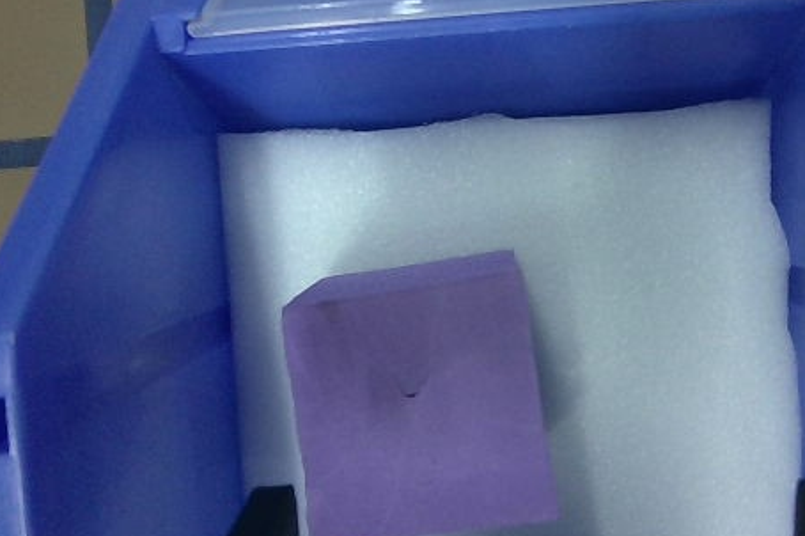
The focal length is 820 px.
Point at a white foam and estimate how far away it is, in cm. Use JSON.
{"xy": [639, 220], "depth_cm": 25.1}
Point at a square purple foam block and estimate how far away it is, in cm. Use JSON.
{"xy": [410, 359], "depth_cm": 19.5}
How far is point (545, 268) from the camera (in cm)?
25.2
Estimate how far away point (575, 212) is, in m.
0.252
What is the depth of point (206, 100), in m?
0.240
